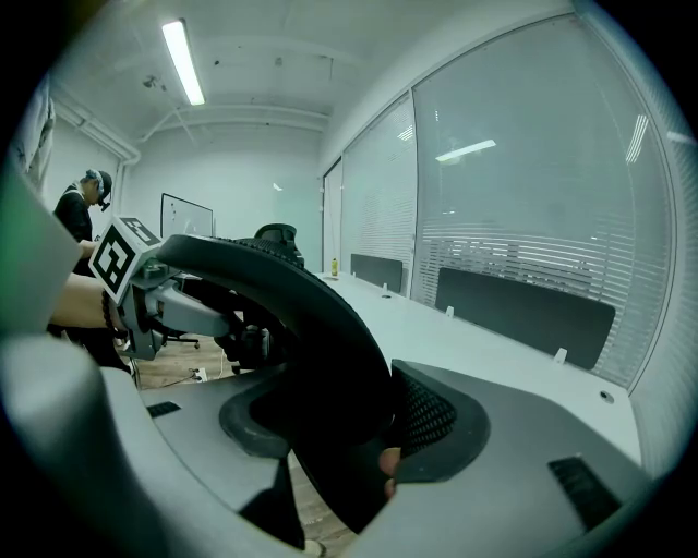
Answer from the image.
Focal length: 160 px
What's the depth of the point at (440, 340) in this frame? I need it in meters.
The point at (440, 340) sits about 0.59 m away.
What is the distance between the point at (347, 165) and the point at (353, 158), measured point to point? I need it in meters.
Around 0.18 m, point to point.
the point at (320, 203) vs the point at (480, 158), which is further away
The point at (320, 203) sits farther back.
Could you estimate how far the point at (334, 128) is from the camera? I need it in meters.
The camera is 2.10 m from the point at (334, 128).
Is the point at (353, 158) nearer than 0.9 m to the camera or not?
No
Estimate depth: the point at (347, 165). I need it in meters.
Depth: 1.84 m.
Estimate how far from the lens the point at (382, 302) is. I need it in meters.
Maybe 1.04 m.
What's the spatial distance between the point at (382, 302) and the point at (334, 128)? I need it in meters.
Somewhere around 2.83 m.
